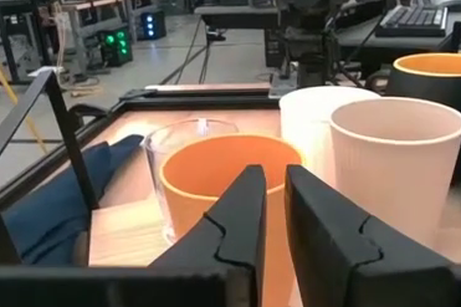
* **the orange cup near column 225, row 168 side relative to gripper (left/right):** left
* **the orange cup near column 225, row 168 distance along gripper axis:** 0.135 m
